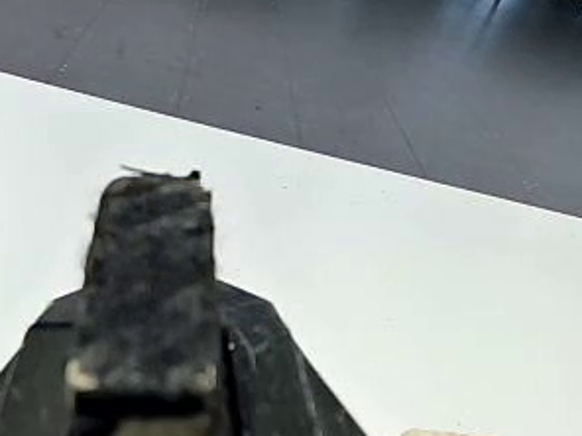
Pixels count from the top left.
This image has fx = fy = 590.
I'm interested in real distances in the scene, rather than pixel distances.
Distance of point (506,270) relative to point (520,364)?
8.5 cm
How far is point (148,234) from me, looking through this camera?
6.7 cm
Range to point (6,415)?
6.0 cm
How far does the camera sit from point (525,336)?
33.3 cm
What distance is point (431,305) from the camera at?
32.9 cm
What's the camera depth reading for point (520,364)?
31.2 cm
Distance of point (506,270) from the lens?
38.5 cm
I want to know how far point (250,391) is from the camera.
6.5 cm
